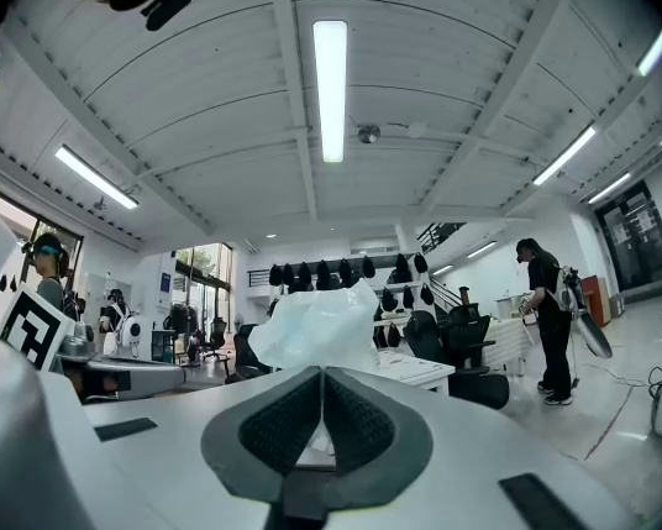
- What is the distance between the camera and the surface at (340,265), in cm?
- 229.1 cm
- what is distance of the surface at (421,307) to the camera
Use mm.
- 2193 mm
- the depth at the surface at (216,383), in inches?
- 94.4 in
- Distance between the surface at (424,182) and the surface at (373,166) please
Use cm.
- 92.5 cm
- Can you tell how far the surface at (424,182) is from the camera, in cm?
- 261.7 cm
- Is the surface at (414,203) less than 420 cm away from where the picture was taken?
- yes
